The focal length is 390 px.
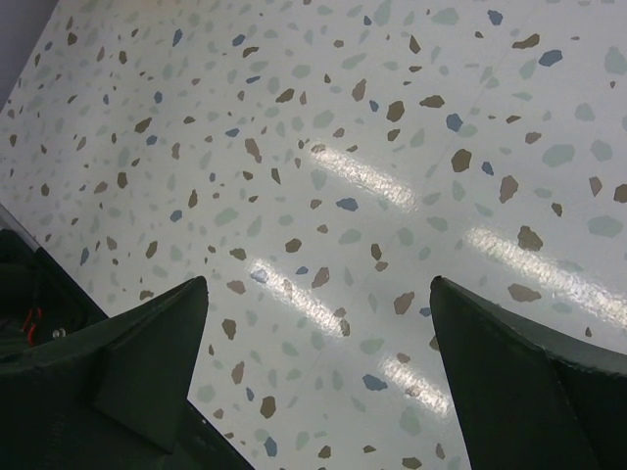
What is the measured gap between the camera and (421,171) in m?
0.310

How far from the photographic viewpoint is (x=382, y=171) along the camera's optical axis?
1.056 ft

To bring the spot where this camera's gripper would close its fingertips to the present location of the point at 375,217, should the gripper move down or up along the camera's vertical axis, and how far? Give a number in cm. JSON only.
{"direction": "up", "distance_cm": 3.7}

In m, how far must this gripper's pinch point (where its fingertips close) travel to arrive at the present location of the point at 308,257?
0.187

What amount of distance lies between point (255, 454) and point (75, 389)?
0.300 metres

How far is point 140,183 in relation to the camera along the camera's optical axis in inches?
16.73

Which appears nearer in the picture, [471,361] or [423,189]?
[471,361]

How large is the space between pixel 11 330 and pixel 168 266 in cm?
22.0

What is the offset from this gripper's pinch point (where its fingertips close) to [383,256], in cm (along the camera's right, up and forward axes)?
(5.1, 0.6, 16.2)

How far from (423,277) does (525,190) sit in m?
0.097

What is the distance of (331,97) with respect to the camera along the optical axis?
35.1 centimetres

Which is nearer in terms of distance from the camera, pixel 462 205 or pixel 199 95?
pixel 462 205

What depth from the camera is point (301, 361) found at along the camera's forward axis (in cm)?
32.4

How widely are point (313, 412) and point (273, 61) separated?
12.95 inches

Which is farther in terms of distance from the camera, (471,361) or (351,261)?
(351,261)

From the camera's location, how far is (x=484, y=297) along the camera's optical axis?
0.279 meters

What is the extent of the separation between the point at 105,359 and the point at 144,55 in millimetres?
480

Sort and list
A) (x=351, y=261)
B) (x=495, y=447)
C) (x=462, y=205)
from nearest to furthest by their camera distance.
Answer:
(x=495, y=447), (x=462, y=205), (x=351, y=261)

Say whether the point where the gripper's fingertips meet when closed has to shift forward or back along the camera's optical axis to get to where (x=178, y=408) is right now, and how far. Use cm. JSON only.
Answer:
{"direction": "back", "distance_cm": 3.0}

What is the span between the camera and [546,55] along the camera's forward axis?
0.941 ft

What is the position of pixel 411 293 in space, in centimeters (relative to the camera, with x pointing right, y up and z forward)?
(7.0, -4.0, 29.8)

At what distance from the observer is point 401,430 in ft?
0.938

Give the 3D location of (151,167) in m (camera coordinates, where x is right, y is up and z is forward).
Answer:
(-0.187, 0.081, 0.423)

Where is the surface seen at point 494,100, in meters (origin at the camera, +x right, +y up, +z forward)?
(0.134, 0.109, 0.296)

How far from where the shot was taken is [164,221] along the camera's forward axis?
403mm

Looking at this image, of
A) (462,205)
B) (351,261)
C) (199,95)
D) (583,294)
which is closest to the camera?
(583,294)

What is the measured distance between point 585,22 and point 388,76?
0.147 meters
